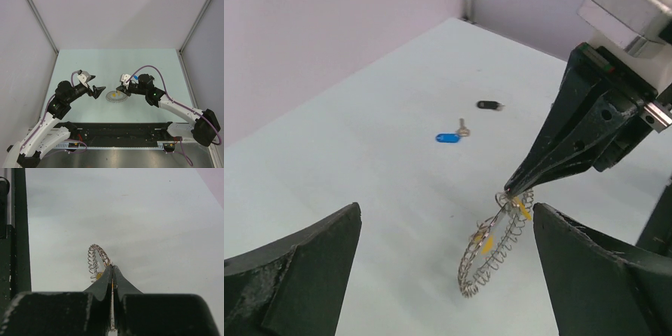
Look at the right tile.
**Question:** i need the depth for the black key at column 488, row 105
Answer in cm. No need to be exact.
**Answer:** ~65 centimetres

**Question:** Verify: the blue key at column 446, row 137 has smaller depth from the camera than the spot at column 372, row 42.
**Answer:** yes

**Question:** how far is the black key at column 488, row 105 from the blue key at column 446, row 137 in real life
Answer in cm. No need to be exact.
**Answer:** ~13 centimetres

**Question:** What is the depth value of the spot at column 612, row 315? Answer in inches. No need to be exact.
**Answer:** ~3 inches

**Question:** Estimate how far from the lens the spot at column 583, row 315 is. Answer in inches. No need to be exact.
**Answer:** ~4 inches

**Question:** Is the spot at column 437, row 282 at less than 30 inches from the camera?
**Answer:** yes

